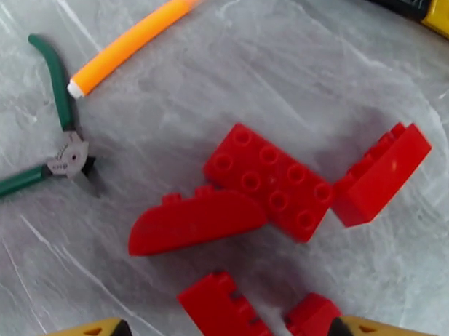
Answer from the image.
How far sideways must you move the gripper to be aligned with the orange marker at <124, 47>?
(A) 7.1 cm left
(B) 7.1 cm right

(A)

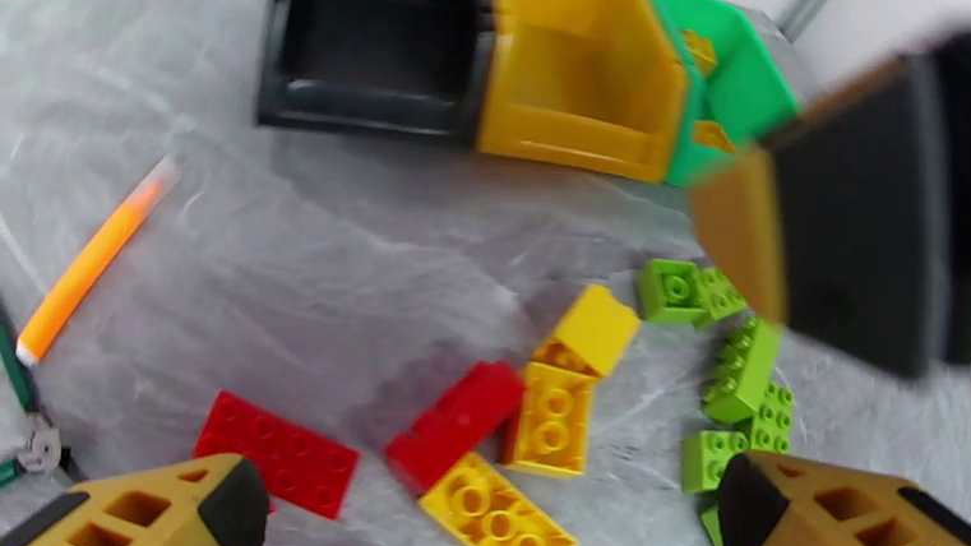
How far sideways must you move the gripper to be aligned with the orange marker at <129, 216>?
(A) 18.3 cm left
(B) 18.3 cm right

(A)

